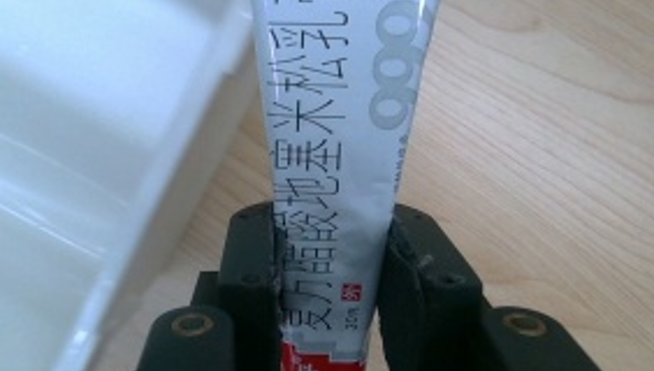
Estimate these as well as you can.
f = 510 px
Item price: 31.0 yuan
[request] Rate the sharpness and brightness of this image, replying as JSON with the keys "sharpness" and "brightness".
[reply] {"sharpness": "slightly soft", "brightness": "well lit"}
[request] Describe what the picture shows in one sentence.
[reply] A black gripper holds a white and red tube with Chinese writing above a light wood-grain surface, with a white plastic container on the left.
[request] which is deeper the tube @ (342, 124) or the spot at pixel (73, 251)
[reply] The spot at pixel (73, 251)
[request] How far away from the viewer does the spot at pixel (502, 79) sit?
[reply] Roughly 23.9 cm
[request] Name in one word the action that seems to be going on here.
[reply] Grasping
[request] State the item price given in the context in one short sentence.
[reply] The item price is 31.0 yuan.
